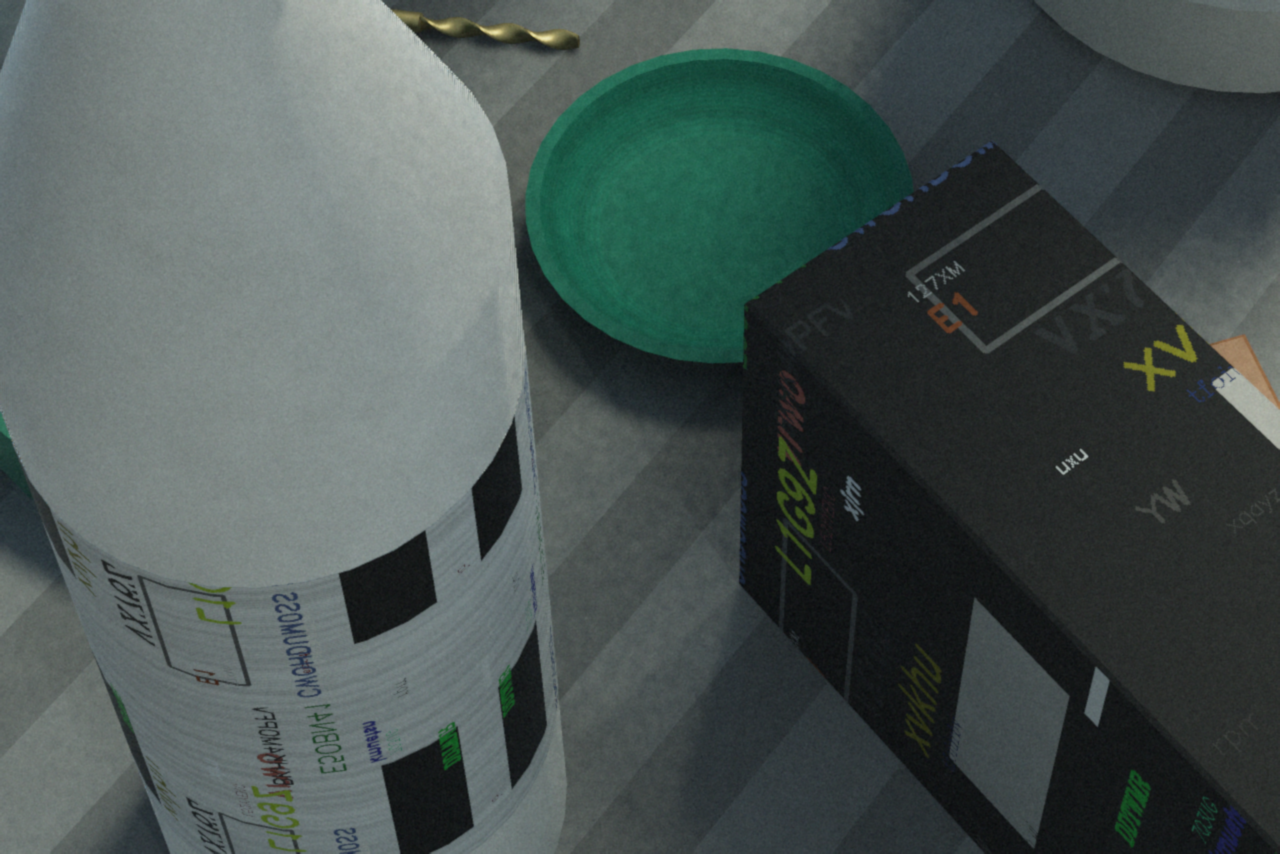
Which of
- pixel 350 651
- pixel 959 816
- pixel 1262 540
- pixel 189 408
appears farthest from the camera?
pixel 959 816

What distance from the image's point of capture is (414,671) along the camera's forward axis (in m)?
0.442

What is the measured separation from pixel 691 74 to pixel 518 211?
4.8cm

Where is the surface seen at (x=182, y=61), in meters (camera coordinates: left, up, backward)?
(0.054, 0.043, -0.345)

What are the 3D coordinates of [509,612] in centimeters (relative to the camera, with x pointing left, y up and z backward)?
(2.0, -2.9, -45.6)

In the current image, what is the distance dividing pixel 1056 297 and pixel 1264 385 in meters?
0.088

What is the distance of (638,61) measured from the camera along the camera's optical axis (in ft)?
2.126

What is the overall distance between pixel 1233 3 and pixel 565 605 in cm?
18.9

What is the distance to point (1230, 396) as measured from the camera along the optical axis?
48.2 centimetres

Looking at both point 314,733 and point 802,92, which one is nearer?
point 314,733

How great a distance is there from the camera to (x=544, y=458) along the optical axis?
23.39 inches

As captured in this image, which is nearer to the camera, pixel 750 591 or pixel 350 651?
pixel 350 651

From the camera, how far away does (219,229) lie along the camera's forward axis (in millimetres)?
359

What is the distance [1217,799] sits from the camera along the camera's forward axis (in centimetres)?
44.7

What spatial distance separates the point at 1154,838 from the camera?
1.559 feet

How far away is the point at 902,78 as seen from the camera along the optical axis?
25.35 inches

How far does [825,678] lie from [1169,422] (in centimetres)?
11.2
